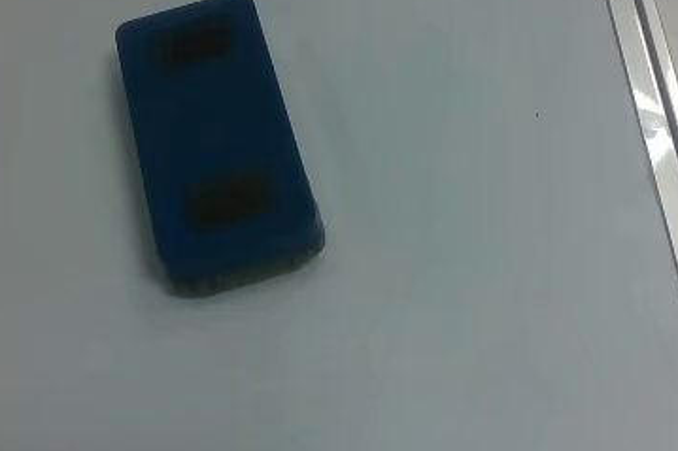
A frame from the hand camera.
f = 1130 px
Hey, can you tell me if the board eraser is narrower than 120mm?
A. No B. Yes
B

which way must the board eraser travel sideways to end up centred in the photo?
A. right B. left
A

